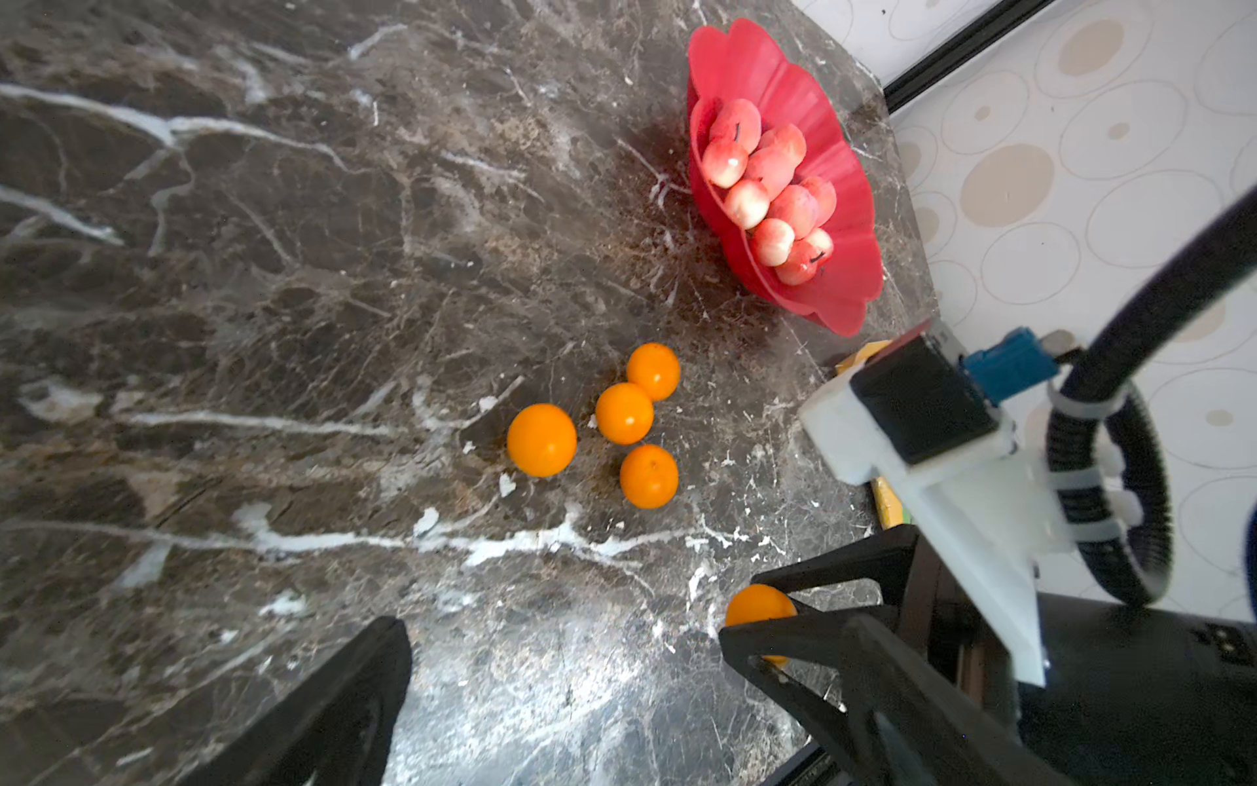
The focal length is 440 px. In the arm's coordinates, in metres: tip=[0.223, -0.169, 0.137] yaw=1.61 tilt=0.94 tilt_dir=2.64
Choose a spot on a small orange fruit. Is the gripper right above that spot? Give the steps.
Small orange fruit: at (543, 432)
Where the gripper would land: (455, 589)
Offset right in the picture: about 0.026 m
Offset up in the picture: about 0.064 m
Picture right, in the arm's axes = (cos(yaw), sin(yaw)) = (cos(1.61), sin(1.61)) = (-0.039, 0.999)
Picture up, in the arm's axes = (-sin(yaw), cos(yaw)) = (-0.999, -0.039)
Move = offset right * picture right + offset up * picture up = 0.026 * (-0.039, 0.999) + 0.064 * (-0.999, -0.039) = (-0.065, 0.023) m
New position = tip + move = (0.223, -0.169) + (-0.065, 0.023) = (0.158, -0.146) m
Distance to move = sqrt((-0.065)^2 + 0.023^2) = 0.069 m
Lined up (within 0.02 m)? 0.069 >= 0.02, so no
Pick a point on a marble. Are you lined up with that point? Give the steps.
Marble: at (351, 227)
Where the gripper would land: (455, 589)
Offset right in the picture: about -0.063 m
Offset up in the picture: about 0.149 m
Picture right, in the arm's axes = (cos(yaw), sin(yaw)) = (cos(1.61), sin(1.61)) = (-0.039, 0.999)
Picture up, in the arm's axes = (-sin(yaw), cos(yaw)) = (-0.999, -0.039)
Move = offset right * picture right + offset up * picture up = -0.063 * (-0.039, 0.999) + 0.149 * (-0.999, -0.039) = (-0.146, -0.069) m
New position = tip + move = (0.223, -0.169) + (-0.146, -0.069) = (0.077, -0.238) m
Distance to move = sqrt((-0.146)^2 + (-0.069)^2) = 0.161 m
Lined up (within 0.02 m)? 0.161 >= 0.02, so no
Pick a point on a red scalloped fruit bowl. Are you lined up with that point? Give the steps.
Red scalloped fruit bowl: at (740, 67)
Where the gripper would land: (455, 589)
Offset right in the picture: about 0.182 m
Offset up in the picture: about 0.374 m
Picture right, in the arm's axes = (cos(yaw), sin(yaw)) = (cos(1.61), sin(1.61)) = (-0.039, 0.999)
Picture up, in the arm's axes = (-sin(yaw), cos(yaw)) = (-0.999, -0.039)
Move = offset right * picture right + offset up * picture up = 0.182 * (-0.039, 0.999) + 0.374 * (-0.999, -0.039) = (-0.381, 0.167) m
New position = tip + move = (0.223, -0.169) + (-0.381, 0.167) = (-0.158, -0.002) m
Distance to move = sqrt((-0.381)^2 + 0.167^2) = 0.416 m
Lined up (within 0.02 m)? 0.416 >= 0.02, so no
